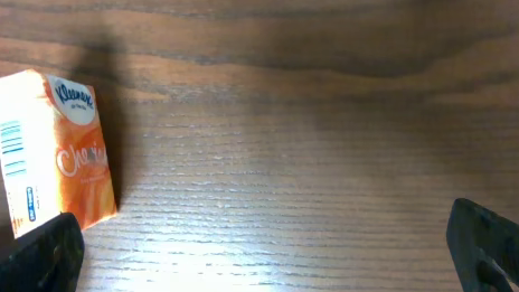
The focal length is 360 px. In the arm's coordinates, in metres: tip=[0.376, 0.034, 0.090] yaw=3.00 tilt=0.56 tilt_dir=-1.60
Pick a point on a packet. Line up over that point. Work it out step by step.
Packet: at (49, 133)
Going straight down, the gripper lands at: (269, 195)
Gap right in the image ≈ -0.092 m
Gap up in the image ≈ 0.030 m
Image right, in the arm's axes = (cos(yaw), sin(yaw)) = (cos(3.00), sin(3.00)) = (-0.990, 0.141)
Image up, in the arm's axes = (-sin(yaw), cos(yaw)) = (-0.141, -0.990)
Move = gap right × image right + gap up × image up = -0.092 × (-0.990, 0.141) + 0.030 × (-0.141, -0.990) = (0.087, -0.043) m
New position = tip + move = (0.376, 0.034) + (0.087, -0.043) = (0.463, -0.009) m
Length of the move = √(0.087² + (-0.043)²) = 0.097 m
Lined up to begin with (within 0.02 m)? 0.097 ≥ 0.02, so no
